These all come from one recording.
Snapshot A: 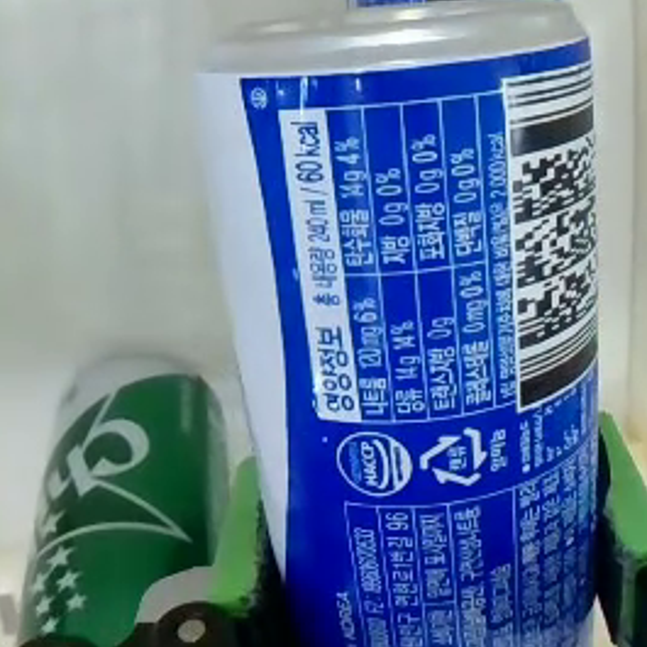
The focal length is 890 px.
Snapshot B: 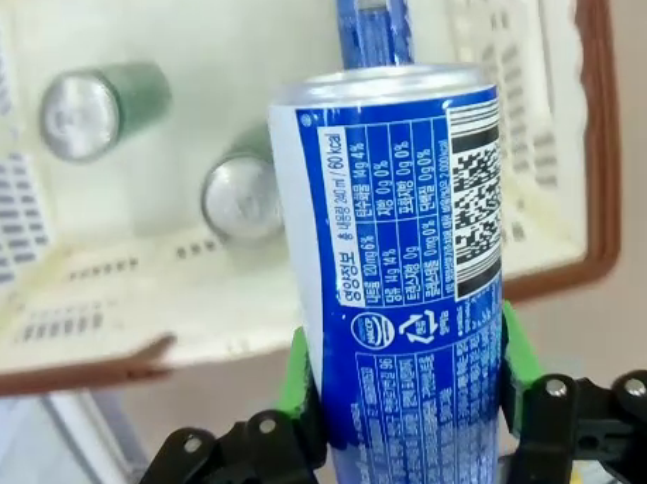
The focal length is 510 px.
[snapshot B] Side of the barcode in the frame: right.
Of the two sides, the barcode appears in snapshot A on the right.
